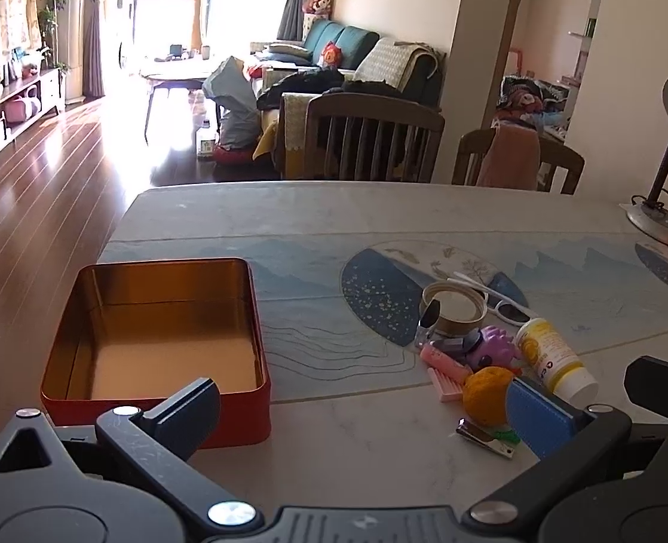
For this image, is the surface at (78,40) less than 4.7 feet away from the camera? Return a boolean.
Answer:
False
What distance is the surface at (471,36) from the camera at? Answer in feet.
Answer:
~6.7 feet.
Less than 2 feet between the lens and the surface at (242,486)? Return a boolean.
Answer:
True
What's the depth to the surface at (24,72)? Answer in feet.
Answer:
~9.6 feet.
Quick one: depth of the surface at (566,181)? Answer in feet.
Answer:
~4.2 feet.
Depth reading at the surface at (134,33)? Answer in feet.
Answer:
~12.8 feet.
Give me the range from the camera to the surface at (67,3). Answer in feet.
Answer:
~10.4 feet.
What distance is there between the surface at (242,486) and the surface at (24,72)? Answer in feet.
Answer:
~13.8 feet.
